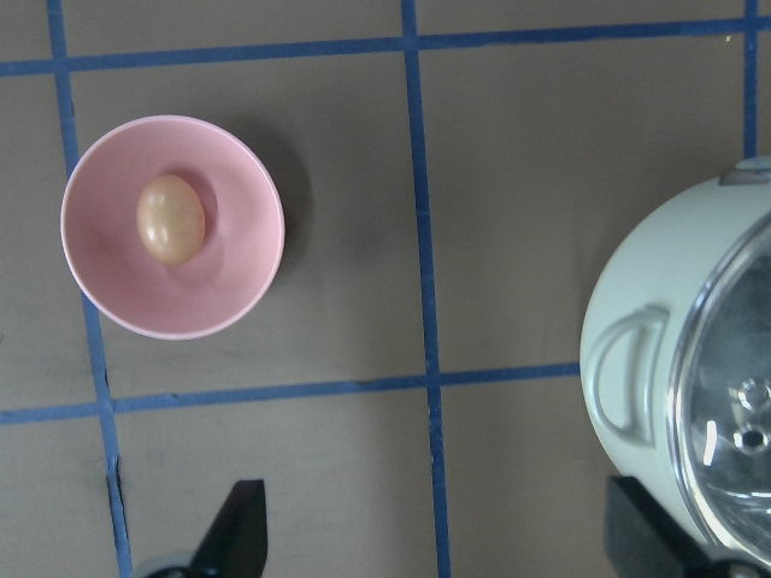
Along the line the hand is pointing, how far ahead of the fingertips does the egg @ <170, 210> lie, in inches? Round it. Estimated 9 inches.
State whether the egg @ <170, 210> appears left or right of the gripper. Hmm, left.
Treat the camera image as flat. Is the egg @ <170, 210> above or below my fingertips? The egg @ <170, 210> appears above the fingertips in the camera image.
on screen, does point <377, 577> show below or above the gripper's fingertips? Point <377, 577> appears below the gripper's fingertips in the frame.
